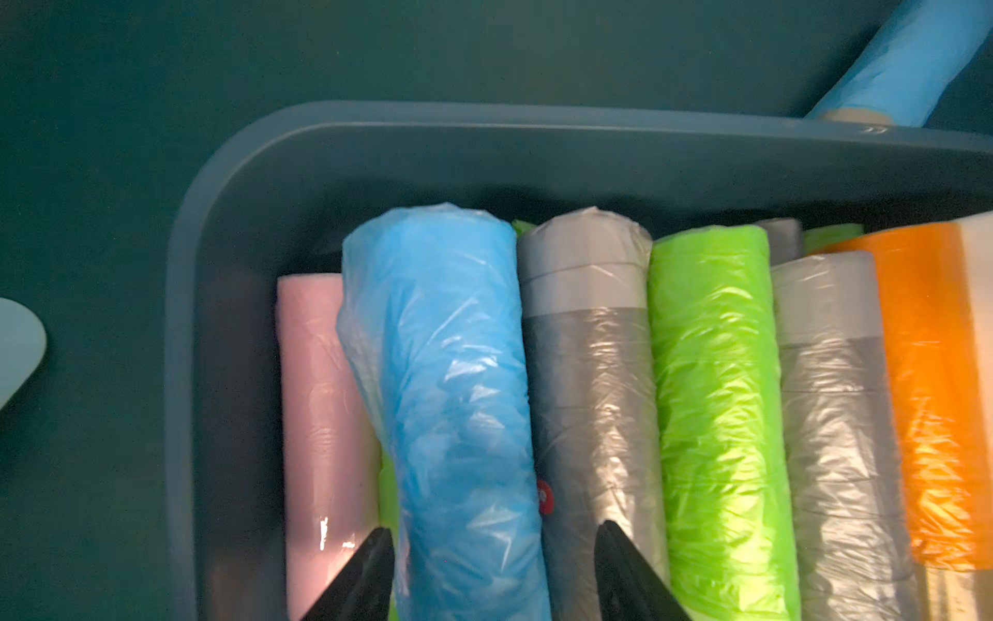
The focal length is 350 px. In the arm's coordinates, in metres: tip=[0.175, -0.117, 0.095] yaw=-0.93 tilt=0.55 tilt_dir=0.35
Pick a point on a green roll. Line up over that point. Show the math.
Green roll: at (725, 484)
Spot straight below the gripper: (489, 528)
Gap right in the image: about 0.076 m
Gap up in the image: about 0.005 m
Image right, in the arm's axes = (cos(yaw), sin(yaw)) = (cos(-0.93), sin(-0.93)) = (0.598, -0.802)
Image up, in the arm's axes = (-sin(yaw), cos(yaw)) = (0.802, 0.598)
Move = gap right * image right + gap up * image up = 0.076 * (0.598, -0.802) + 0.005 * (0.802, 0.598) = (0.049, -0.058) m
Target = tip + move = (0.175, -0.117) + (0.049, -0.058) = (0.224, -0.175) m
Length of the move = sqrt(0.049^2 + (-0.058)^2) = 0.076 m
Lined up already (within 0.02 m)? 0.076 >= 0.02, so no
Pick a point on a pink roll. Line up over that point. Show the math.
Pink roll: at (329, 438)
Spot straight below the gripper: (489, 528)
Gap right in the image: about -0.054 m
Gap up in the image: about 0.014 m
Image right, in the arm's axes = (cos(yaw), sin(yaw)) = (cos(-0.93), sin(-0.93)) = (0.598, -0.802)
Image up, in the arm's axes = (-sin(yaw), cos(yaw)) = (0.802, 0.598)
Move = gap right * image right + gap up * image up = -0.054 * (0.598, -0.802) + 0.014 * (0.802, 0.598) = (-0.021, 0.052) m
Target = tip + move = (0.175, -0.117) + (-0.021, 0.052) = (0.154, -0.065) m
Length of the move = sqrt((-0.021)^2 + 0.052^2) = 0.056 m
Lined up already (within 0.02 m)? 0.056 >= 0.02, so no
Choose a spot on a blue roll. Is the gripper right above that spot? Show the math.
Blue roll: at (429, 320)
Spot straight below the gripper: (489, 528)
Gap right in the image: about -0.017 m
Gap up in the image: about 0.053 m
Image right, in the arm's axes = (cos(yaw), sin(yaw)) = (cos(-0.93), sin(-0.93)) = (0.598, -0.802)
Image up, in the arm's axes = (-sin(yaw), cos(yaw)) = (0.802, 0.598)
Move = gap right * image right + gap up * image up = -0.017 * (0.598, -0.802) + 0.053 * (0.802, 0.598) = (0.032, 0.045) m
Target = tip + move = (0.175, -0.117) + (0.032, 0.045) = (0.207, -0.072) m
Length of the move = sqrt(0.032^2 + 0.045^2) = 0.055 m
Lined up (within 0.02 m)? 0.055 >= 0.02, so no
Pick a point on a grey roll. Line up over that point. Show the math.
Grey roll: at (584, 255)
Spot straight below the gripper: (489, 528)
Gap right in the image: about 0.030 m
Gap up in the image: about 0.072 m
Image right, in the arm's axes = (cos(yaw), sin(yaw)) = (cos(-0.93), sin(-0.93)) = (0.598, -0.802)
Image up, in the arm's axes = (-sin(yaw), cos(yaw)) = (0.802, 0.598)
Move = gap right * image right + gap up * image up = 0.030 * (0.598, -0.802) + 0.072 * (0.802, 0.598) = (0.076, 0.019) m
Target = tip + move = (0.175, -0.117) + (0.076, 0.019) = (0.251, -0.098) m
Length of the move = sqrt(0.076^2 + 0.019^2) = 0.078 m
Lined up already (within 0.02 m)? 0.078 >= 0.02, so no
